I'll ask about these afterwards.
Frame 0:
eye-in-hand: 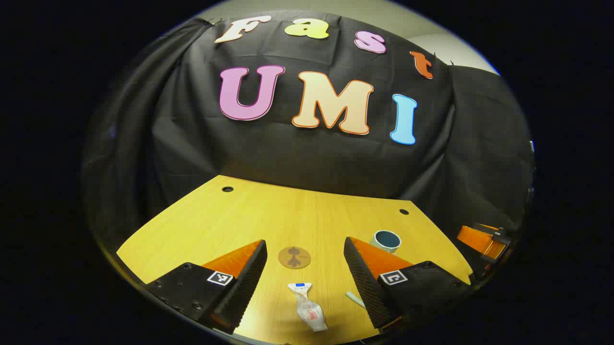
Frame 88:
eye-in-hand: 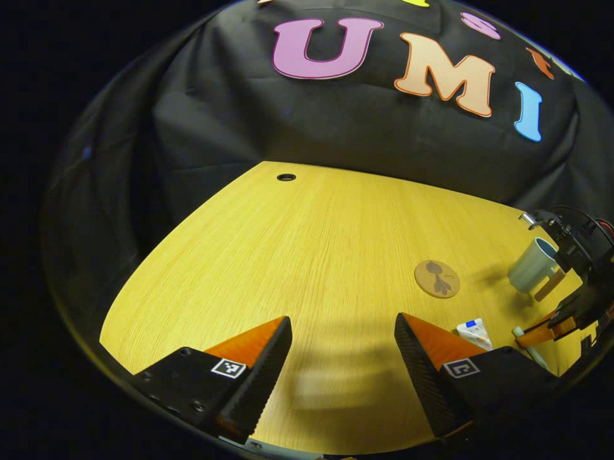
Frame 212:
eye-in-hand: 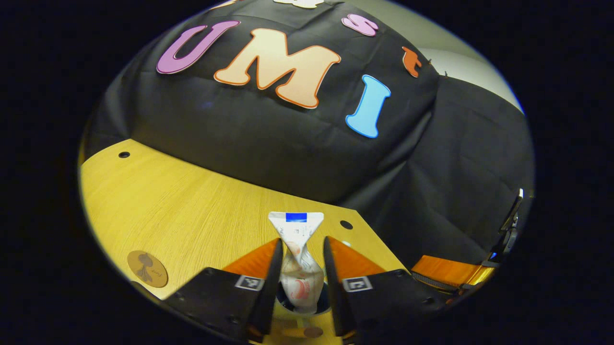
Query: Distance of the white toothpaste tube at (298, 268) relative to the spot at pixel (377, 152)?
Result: around 0.585m
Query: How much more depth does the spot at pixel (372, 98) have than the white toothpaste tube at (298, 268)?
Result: around 0.361m
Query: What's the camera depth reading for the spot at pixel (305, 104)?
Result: around 0.427m
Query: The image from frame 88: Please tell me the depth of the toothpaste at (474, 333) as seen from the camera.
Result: around 0.154m
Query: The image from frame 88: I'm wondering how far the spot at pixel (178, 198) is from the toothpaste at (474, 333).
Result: around 0.962m
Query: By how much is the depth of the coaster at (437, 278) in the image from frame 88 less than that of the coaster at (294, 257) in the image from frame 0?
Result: 0.064m
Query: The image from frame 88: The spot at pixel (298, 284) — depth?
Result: around 0.261m
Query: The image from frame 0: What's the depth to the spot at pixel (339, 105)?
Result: around 0.576m
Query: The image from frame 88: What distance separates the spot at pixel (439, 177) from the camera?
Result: around 0.540m
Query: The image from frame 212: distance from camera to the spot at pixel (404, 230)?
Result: around 0.573m
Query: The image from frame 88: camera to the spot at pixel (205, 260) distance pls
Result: around 0.288m
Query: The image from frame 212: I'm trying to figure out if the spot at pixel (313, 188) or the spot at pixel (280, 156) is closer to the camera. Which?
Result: the spot at pixel (280, 156)
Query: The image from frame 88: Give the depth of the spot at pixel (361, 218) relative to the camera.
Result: around 0.395m
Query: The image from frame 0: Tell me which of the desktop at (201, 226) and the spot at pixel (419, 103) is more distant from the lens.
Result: the spot at pixel (419, 103)
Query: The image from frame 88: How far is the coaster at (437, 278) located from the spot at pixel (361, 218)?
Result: around 0.198m
